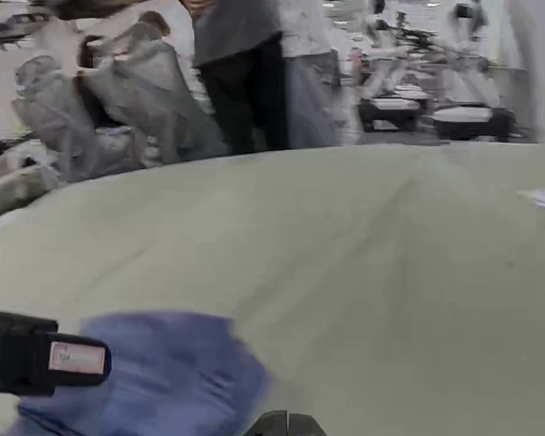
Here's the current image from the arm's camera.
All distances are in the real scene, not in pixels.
Q: Give me the direct distance from pixel (x=268, y=180) to pixel (x=447, y=379). Answer in a sentence.
A: Measured point to point, pixel (x=268, y=180) and pixel (x=447, y=379) are 65.9 centimetres apart.
Q: From the camera's point of view, is pixel (x=97, y=372) or pixel (x=230, y=358) farther away? Answer in a sentence.
A: Comparing how far pixel (x=230, y=358) and pixel (x=97, y=372) are from the camera, the farther is pixel (x=230, y=358).
Q: Which is the far one, pixel (x=238, y=13) or pixel (x=367, y=244)? Answer in a sentence.
A: Ranking pixel (x=238, y=13) and pixel (x=367, y=244) by depth, the farther comes out as pixel (x=238, y=13).
Q: What's the as-the-crow-flies distance from pixel (x=230, y=358) to pixel (x=367, y=244)? Answer in a sentence.
A: A straight line from pixel (x=230, y=358) to pixel (x=367, y=244) would be 28.1 centimetres long.
Q: From where this photo was taken, how far away is pixel (x=268, y=180)? Tell me briefly.
A: In camera coordinates, pixel (x=268, y=180) has a depth of 84.3 centimetres.
Q: depth of pixel (x=205, y=64)
Tell me briefly.
A: The range from the camera to pixel (x=205, y=64) is 109.6 centimetres.
Q: Guess how far pixel (x=447, y=379) is from the lens. Tell me briefly.
A: The picture puts pixel (x=447, y=379) at a depth of 24.3 centimetres.
